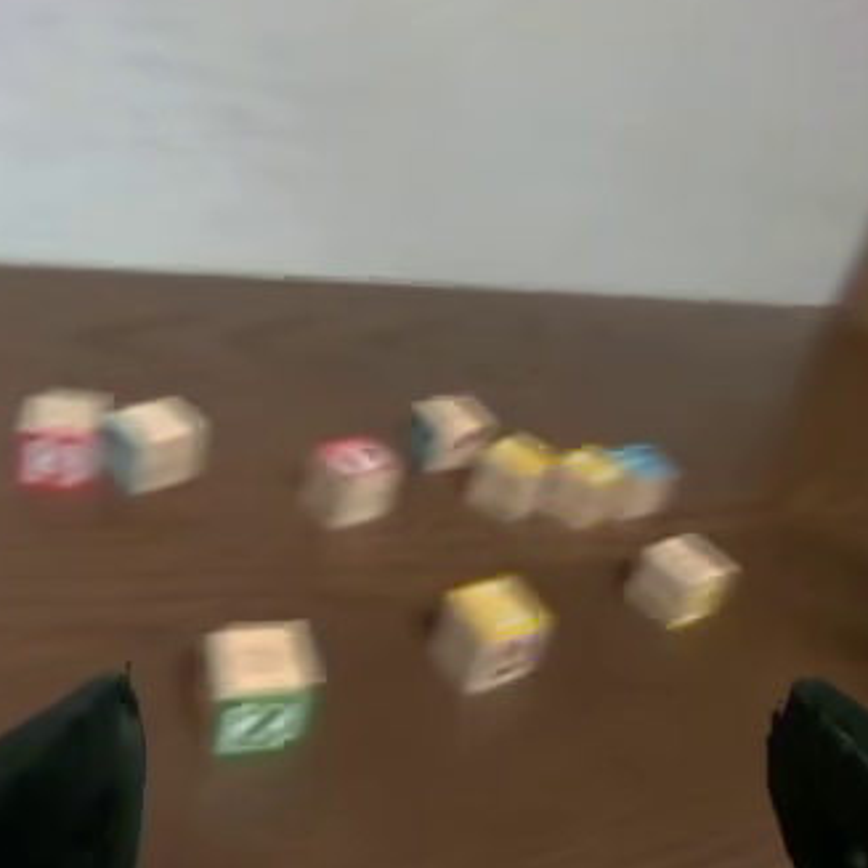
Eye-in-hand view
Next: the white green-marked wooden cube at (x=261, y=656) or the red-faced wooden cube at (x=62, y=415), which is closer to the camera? The white green-marked wooden cube.
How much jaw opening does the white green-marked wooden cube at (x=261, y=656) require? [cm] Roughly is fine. 4 centimetres.
